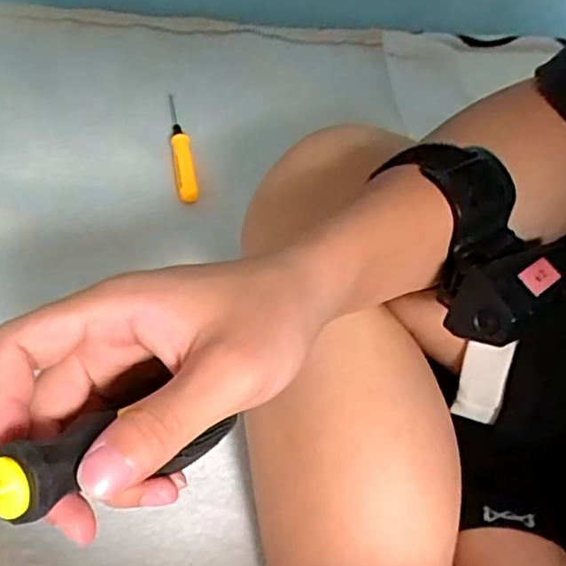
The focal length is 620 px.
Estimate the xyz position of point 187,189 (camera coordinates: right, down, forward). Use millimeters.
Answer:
(-77, -75, 497)

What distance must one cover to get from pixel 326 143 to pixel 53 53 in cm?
34.2

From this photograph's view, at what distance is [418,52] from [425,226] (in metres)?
0.436

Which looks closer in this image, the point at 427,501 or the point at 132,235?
the point at 427,501

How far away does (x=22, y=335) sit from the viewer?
0.612 feet

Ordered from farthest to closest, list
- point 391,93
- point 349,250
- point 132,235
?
1. point 391,93
2. point 132,235
3. point 349,250

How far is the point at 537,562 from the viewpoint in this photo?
335mm

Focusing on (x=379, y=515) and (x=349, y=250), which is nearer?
(x=349, y=250)

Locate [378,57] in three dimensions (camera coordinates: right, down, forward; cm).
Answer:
(9.1, -22.0, 64.4)

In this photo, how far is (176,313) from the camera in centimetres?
20.0

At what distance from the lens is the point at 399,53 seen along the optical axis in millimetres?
655

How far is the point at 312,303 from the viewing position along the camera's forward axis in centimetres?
22.9

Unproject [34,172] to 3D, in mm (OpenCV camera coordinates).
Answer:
(-205, -91, 494)

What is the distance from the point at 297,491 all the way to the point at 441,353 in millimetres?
119

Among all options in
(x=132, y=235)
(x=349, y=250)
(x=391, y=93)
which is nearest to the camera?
(x=349, y=250)

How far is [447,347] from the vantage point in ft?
1.194

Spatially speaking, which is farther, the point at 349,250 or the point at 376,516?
the point at 376,516

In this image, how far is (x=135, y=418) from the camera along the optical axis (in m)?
0.181

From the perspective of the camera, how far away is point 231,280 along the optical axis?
21.3 centimetres

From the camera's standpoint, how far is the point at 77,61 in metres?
0.578

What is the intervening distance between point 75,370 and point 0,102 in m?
0.420

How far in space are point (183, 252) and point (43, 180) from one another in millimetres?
137

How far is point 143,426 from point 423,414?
7.65 inches
